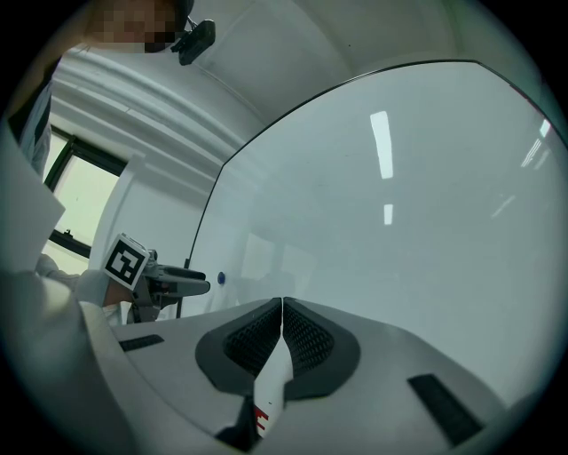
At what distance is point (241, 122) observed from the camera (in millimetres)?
1403

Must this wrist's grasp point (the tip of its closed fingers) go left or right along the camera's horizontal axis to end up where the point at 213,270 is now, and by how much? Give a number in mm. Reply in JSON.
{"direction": "left", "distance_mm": 194}

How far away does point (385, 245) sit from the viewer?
12.0cm

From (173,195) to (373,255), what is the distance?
1.389 meters

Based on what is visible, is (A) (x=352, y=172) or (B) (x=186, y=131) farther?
(B) (x=186, y=131)

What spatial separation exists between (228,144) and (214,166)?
0.376m

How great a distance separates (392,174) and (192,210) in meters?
1.367

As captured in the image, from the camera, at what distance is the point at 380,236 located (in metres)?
0.126

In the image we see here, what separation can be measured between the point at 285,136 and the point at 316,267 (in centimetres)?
36.7

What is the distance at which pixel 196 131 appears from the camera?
2.575 feet

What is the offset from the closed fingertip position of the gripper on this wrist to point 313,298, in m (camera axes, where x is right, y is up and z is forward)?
(0.044, -0.031, 0.044)

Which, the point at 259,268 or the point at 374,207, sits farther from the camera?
the point at 259,268

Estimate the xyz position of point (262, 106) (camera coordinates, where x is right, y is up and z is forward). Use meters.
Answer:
(-0.318, 1.833, 1.585)

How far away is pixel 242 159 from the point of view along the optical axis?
1.693 feet

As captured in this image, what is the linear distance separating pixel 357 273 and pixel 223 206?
46.2 cm

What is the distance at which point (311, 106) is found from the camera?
325 mm

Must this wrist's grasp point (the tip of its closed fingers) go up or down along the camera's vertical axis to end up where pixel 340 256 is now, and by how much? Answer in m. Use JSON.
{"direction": "up", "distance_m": 0.021}

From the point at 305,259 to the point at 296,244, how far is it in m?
0.028

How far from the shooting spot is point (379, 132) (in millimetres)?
158

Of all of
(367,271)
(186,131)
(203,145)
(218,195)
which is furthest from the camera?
(203,145)

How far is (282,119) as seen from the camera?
414 millimetres

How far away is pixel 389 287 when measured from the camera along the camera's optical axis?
0.344 ft

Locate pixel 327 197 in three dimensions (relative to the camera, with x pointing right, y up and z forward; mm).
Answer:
(64, 45, 187)

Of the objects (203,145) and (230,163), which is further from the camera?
(203,145)

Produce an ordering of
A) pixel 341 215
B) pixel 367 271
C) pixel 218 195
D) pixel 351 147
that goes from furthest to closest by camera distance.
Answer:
pixel 218 195, pixel 351 147, pixel 341 215, pixel 367 271

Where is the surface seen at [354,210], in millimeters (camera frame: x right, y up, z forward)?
(88, 23, 155)

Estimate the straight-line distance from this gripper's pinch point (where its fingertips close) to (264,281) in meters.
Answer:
0.112
